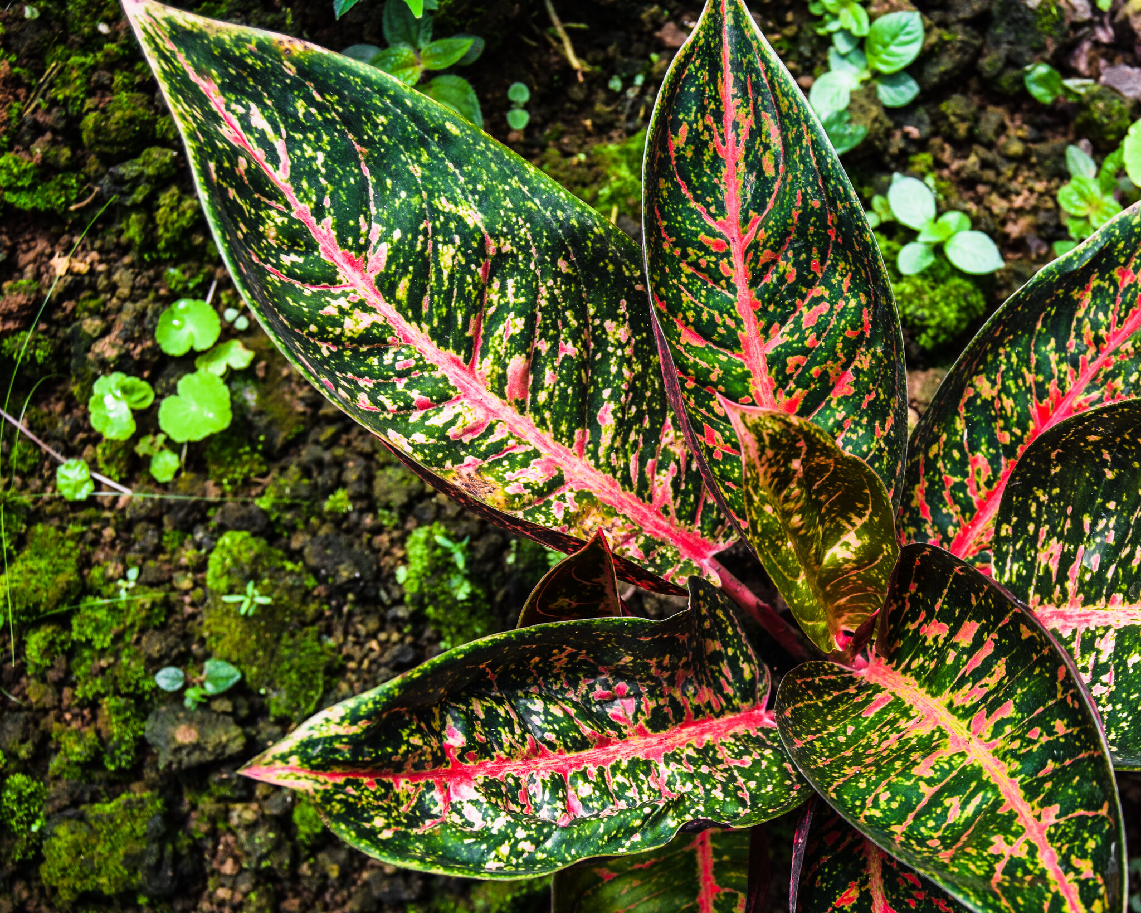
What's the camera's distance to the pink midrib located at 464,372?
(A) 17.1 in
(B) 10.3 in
(B)
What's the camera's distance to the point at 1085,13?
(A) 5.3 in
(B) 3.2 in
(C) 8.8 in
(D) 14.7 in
(D)
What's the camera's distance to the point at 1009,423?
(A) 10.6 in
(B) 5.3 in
(A)
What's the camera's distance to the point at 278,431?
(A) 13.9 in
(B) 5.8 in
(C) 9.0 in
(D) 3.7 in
(A)
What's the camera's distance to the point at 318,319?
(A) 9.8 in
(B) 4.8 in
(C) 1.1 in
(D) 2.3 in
(A)
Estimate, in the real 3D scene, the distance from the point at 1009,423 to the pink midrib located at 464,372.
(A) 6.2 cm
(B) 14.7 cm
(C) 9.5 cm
(B)
